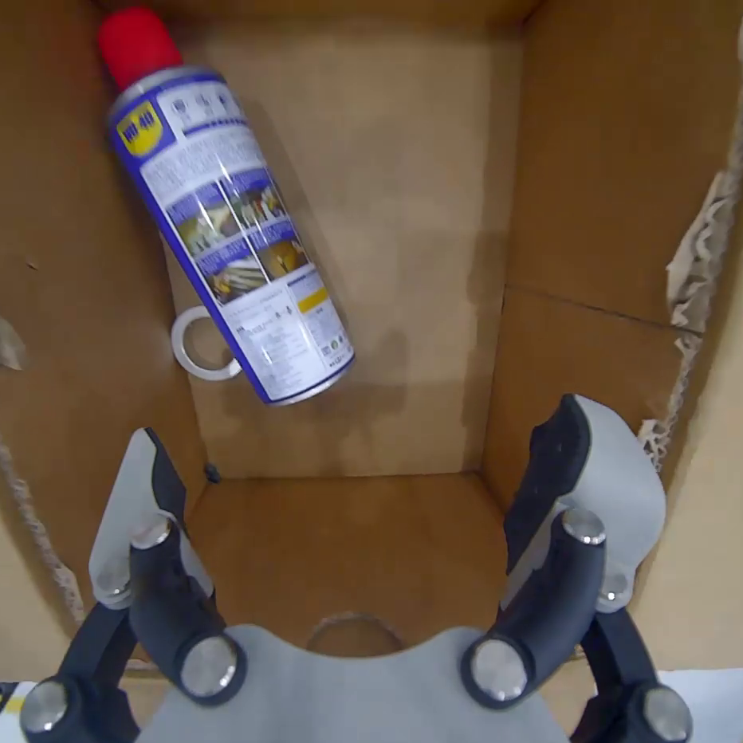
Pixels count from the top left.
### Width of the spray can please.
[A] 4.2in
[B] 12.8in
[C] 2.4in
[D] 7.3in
[C] 2.4in

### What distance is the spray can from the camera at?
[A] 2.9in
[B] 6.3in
[B] 6.3in

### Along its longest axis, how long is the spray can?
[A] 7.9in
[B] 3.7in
[A] 7.9in

